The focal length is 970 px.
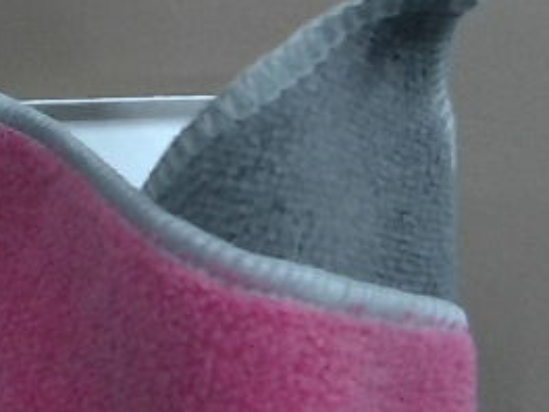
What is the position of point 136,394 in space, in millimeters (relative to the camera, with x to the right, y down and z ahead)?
(-22, 30, 158)

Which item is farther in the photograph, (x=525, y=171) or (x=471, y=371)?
(x=525, y=171)

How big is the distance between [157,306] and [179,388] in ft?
0.043

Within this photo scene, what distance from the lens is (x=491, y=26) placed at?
320mm

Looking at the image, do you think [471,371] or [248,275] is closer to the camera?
[248,275]

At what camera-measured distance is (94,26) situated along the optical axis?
0.275m

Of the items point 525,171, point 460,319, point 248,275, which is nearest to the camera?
point 248,275

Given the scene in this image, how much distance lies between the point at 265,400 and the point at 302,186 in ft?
0.132

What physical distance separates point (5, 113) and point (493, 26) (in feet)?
0.596

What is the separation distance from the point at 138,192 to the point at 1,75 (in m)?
0.120

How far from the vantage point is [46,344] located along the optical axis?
0.173m

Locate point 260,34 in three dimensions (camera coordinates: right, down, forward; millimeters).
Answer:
(-4, -52, 292)

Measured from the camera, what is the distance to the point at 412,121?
0.193 metres

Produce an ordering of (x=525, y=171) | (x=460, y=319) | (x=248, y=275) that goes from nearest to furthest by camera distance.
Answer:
(x=248, y=275) → (x=460, y=319) → (x=525, y=171)

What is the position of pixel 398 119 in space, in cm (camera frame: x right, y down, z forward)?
(2.4, -1.7, 19.0)

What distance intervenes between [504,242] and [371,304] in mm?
181

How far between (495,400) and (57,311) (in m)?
0.200

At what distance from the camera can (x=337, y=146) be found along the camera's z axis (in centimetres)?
17.7

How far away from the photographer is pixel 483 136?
12.69 inches

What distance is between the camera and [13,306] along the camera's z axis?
180mm

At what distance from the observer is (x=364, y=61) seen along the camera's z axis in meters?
0.187

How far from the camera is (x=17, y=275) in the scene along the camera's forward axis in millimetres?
181

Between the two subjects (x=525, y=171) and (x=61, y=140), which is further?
(x=525, y=171)
